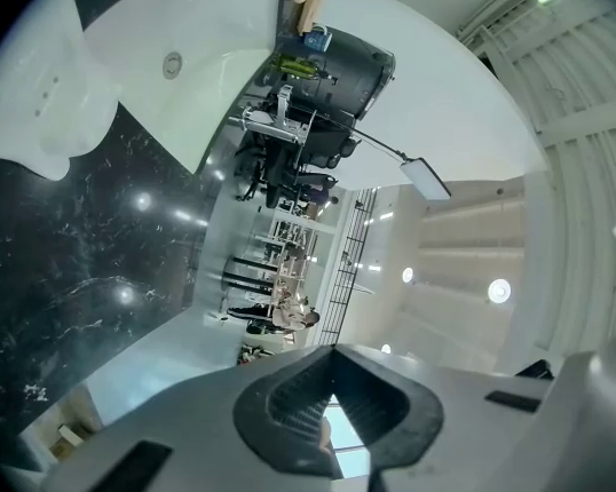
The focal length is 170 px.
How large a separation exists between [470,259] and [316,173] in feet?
17.224

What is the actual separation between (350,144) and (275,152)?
0.798 meters

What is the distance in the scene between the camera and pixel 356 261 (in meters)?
6.432

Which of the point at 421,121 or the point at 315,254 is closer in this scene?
the point at 421,121

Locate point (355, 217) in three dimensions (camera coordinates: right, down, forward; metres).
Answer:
(1.823, -1.109, 6.511)

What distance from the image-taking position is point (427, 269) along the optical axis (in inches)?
214.13

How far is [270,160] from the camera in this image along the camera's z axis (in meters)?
1.461

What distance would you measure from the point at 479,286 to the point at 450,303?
1.075 meters

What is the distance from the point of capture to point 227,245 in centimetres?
224.5

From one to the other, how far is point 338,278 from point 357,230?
2.019 meters

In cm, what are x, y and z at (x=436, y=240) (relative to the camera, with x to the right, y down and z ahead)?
(469.4, -26.9, 533.8)

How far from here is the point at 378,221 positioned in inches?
253.81

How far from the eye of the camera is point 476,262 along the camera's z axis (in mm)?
3663

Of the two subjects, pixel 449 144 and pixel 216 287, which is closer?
pixel 449 144

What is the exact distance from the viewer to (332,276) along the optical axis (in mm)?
6289

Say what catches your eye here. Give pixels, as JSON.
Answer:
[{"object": "basin", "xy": [207, 69]}, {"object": "soap dish", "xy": [31, 102]}]

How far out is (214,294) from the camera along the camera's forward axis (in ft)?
6.863

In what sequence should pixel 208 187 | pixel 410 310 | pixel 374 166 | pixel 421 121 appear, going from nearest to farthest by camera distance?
pixel 208 187, pixel 421 121, pixel 374 166, pixel 410 310
